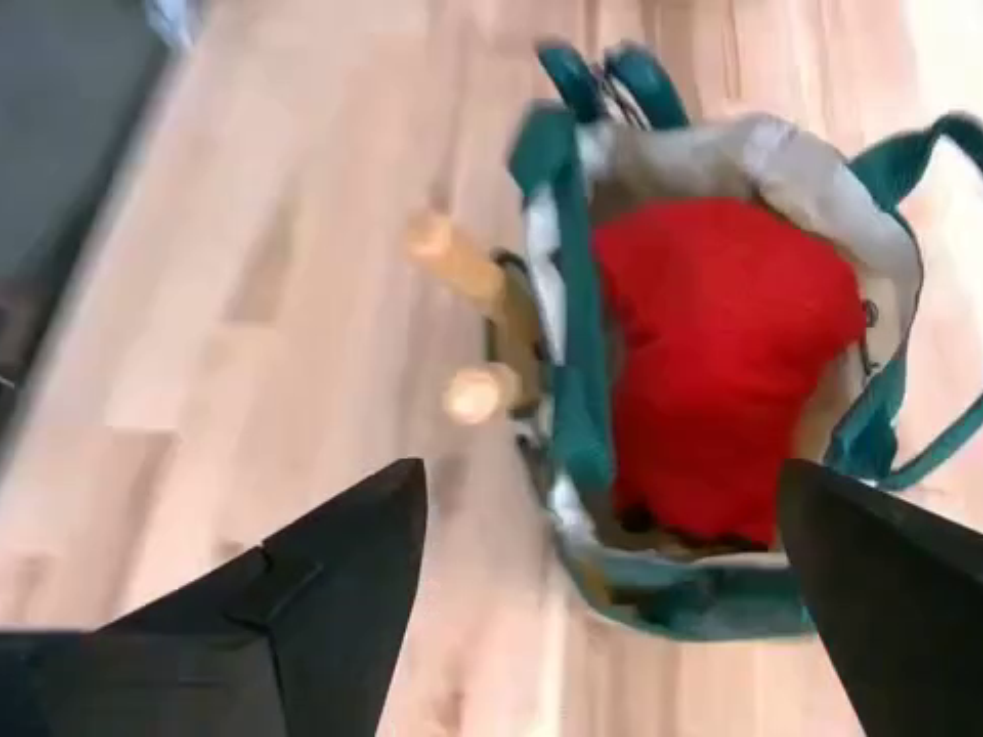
Up or down in the image: which way must the bag at (x=594, y=164) move to reach the wooden handle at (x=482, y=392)?
[A] up [B] down
B
Is the wooden handle less wide than 4 cm?
[A] Yes [B] No
A
